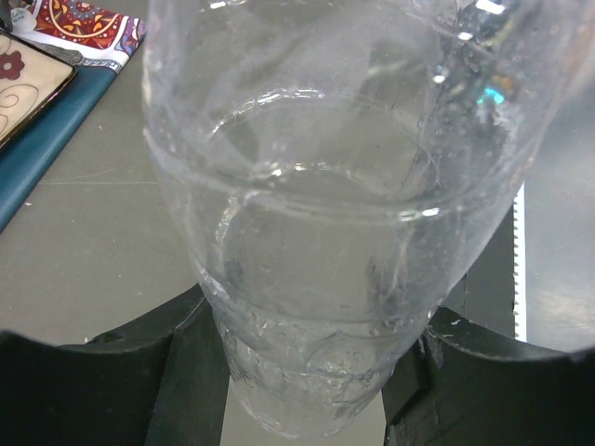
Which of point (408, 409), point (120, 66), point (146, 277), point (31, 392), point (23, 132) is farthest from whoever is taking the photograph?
point (120, 66)

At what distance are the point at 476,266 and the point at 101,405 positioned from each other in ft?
1.31

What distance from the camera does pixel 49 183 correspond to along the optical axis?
384 mm

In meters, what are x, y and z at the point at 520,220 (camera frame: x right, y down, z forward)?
(0.251, -0.003, 0.415)

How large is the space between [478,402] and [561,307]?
0.41 meters

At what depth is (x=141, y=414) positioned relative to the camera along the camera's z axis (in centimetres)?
6.2

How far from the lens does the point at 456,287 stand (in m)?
0.38

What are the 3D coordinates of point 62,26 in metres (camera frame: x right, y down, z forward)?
(-0.310, -0.255, 0.464)

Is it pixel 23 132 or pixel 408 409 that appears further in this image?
pixel 23 132

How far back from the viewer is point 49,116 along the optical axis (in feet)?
1.33

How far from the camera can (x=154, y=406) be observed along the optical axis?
6.7cm

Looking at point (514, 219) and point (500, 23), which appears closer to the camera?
point (500, 23)

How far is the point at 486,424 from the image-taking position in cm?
5.8

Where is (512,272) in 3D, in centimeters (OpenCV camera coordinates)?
(22.7, 5.3, 38.9)

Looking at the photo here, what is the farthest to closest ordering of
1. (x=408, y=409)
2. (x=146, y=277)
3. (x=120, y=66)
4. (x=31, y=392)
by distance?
1. (x=120, y=66)
2. (x=146, y=277)
3. (x=408, y=409)
4. (x=31, y=392)

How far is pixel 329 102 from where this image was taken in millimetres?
304

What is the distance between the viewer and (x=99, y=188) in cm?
38.7

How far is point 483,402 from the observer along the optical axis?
0.06 meters

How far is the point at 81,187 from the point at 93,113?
9.8 cm

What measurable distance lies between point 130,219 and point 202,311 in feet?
1.05

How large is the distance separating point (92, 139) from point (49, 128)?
0.04m

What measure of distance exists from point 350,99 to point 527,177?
0.892ft
